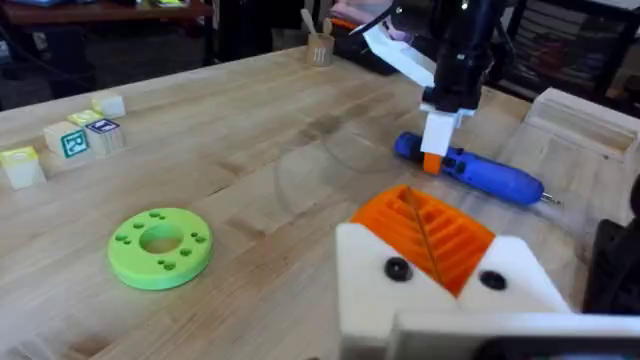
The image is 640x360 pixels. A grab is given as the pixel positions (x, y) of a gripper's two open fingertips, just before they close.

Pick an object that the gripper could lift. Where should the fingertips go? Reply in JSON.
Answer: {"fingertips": [[44, 148], [125, 136]]}

